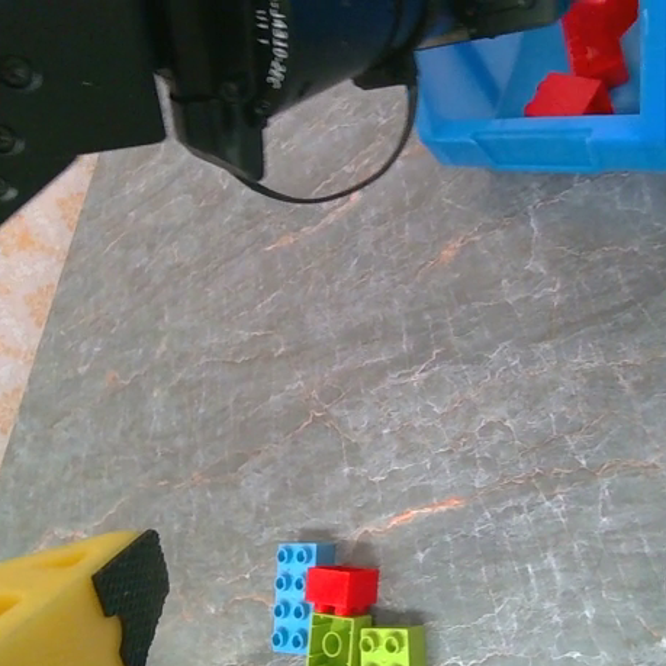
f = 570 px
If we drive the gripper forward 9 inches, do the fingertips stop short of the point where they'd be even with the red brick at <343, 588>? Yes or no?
No
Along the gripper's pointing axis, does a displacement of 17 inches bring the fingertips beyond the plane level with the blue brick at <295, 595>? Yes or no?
Yes
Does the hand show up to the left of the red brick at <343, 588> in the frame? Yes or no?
No
